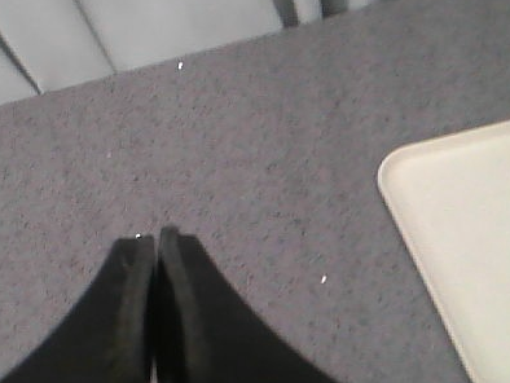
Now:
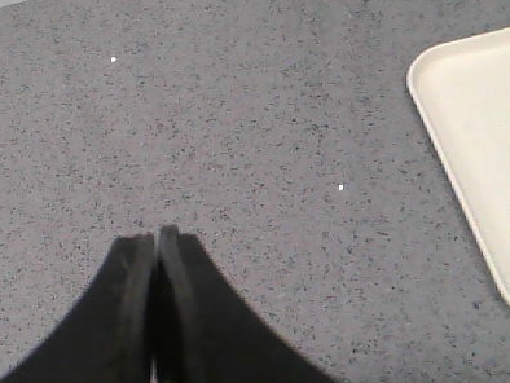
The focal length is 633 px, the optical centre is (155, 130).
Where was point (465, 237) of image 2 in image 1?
[437, 325]
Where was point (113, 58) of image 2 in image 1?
[108, 155]
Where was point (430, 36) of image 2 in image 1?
[396, 138]
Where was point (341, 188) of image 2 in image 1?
[324, 279]
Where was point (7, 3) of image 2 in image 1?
[8, 100]
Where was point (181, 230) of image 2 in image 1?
hidden
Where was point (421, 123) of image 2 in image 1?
[392, 218]
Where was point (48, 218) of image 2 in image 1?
[52, 310]
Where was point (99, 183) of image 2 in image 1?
hidden
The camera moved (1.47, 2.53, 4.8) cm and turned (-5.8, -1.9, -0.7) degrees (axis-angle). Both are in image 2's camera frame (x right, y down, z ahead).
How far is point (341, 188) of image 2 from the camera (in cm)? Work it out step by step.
In image 1: (324, 279)
Lens distortion: small
Without the rotation = (324, 279) rotated by (5.8, 1.9, 0.7) degrees = (342, 216)
Disparity in y = 216 − 188 = 28 px
Pixels from centre = 216 − 130 = 86 px
Depth = (focal length × move down − pixels from centre × move ahead) / disparity = (633 × 2.53 − 86 × 4.8) / 28 = (1601.49 − 412.8) / 28 = 1188.69 / 28 = 42.5 cm
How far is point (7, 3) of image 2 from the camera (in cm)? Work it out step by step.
In image 1: (8, 100)
Lens distortion: small
Without the rotation = (8, 100) rotated by (5.8, 1.9, 0.7) degrees = (29, 34)
Disparity in y = 34 − 3 = 31 px
Pixels from centre = 34 − 130 = -96 px
Depth = (focal length × move down − pixels from centre × move ahead) / disparity = (633 × 2.53 − (-96) × 4.8) / 31 = (1601.49 − (-460.8)) / 31 = 2062.29 / 31 = 66.5 cm
